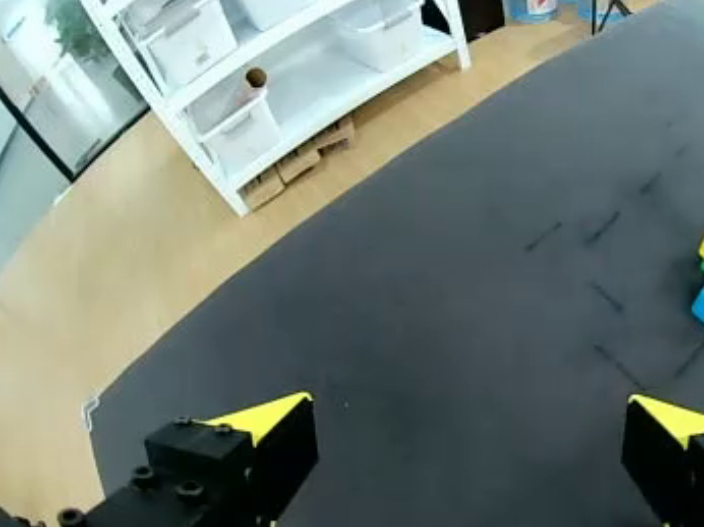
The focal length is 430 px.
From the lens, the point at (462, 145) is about 42.6 centimetres away.
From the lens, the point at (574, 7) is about 163.9 centimetres away.
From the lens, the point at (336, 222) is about 43.4 centimetres away.
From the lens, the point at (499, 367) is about 29.7 centimetres away.
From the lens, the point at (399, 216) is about 40.6 centimetres away.
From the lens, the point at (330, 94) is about 159.1 centimetres away.
